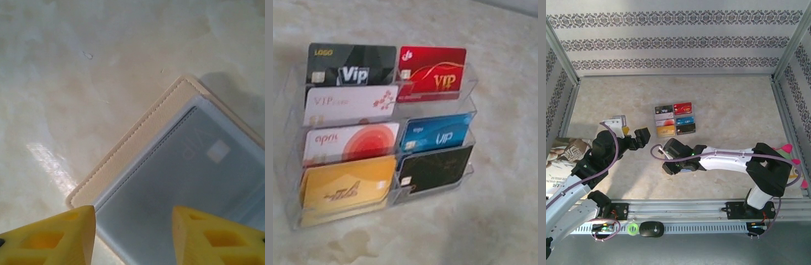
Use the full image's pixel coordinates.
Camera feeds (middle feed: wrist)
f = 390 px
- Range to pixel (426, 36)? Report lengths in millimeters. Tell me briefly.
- Measured from the camera, pixel (426, 36) is 581 millimeters away.
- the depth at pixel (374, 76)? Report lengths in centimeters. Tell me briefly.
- From the lens, pixel (374, 76) is about 34.0 centimeters away.
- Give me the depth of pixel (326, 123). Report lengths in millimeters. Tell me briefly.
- Pixel (326, 123) lies at roughly 314 millimeters from the camera.
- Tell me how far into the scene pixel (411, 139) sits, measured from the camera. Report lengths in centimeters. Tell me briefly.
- The distance from the camera to pixel (411, 139) is 36.9 centimeters.
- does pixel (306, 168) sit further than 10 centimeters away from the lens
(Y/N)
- Y
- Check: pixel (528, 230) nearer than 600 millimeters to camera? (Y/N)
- Y
